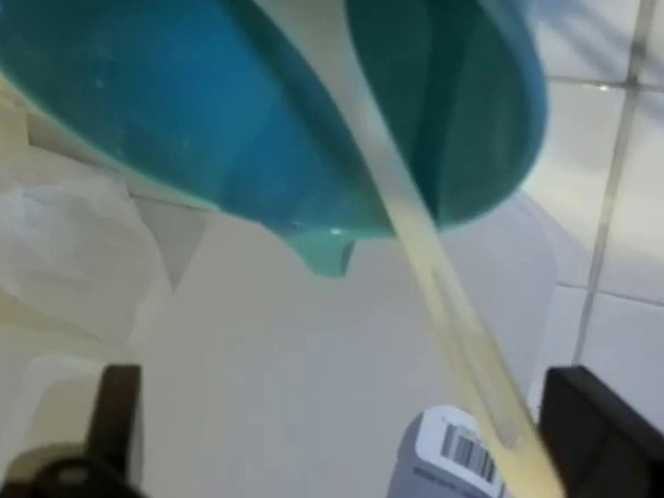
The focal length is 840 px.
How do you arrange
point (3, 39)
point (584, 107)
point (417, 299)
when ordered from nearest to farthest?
point (3, 39)
point (584, 107)
point (417, 299)

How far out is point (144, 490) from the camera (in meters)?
0.224

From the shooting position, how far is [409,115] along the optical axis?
159mm

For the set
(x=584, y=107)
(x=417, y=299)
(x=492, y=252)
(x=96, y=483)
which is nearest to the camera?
(x=96, y=483)

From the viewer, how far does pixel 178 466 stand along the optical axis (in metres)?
0.224

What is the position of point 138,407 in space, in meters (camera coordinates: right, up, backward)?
(-0.032, -0.027, -0.136)

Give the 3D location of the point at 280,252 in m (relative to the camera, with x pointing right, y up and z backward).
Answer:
(-0.015, -0.001, -0.250)

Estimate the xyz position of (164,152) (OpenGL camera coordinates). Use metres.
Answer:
(-0.035, 0.020, -0.172)

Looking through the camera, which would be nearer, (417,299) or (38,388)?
(417,299)

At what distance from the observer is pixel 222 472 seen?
219 millimetres

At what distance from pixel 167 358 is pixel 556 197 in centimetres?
12.3

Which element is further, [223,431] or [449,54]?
[223,431]

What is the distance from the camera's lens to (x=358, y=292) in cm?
23.6

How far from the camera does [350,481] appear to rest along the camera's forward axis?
0.706ft

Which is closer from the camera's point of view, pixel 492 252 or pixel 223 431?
pixel 223 431

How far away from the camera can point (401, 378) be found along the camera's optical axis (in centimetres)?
22.8

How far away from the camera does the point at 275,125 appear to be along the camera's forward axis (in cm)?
17.4

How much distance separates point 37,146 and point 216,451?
167 mm

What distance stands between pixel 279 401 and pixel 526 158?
0.122m

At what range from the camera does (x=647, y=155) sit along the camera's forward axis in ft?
0.738

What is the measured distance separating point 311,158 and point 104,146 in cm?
4.3

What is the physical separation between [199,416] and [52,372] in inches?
2.65

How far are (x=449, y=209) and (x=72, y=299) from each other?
0.878ft
